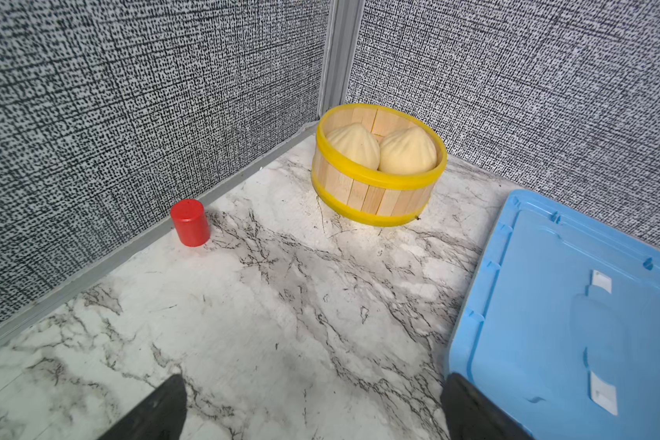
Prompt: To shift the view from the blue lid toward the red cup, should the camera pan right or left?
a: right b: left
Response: b: left

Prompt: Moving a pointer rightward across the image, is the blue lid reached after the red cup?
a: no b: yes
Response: b: yes

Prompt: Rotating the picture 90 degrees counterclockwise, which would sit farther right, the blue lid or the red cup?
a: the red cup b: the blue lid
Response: b: the blue lid

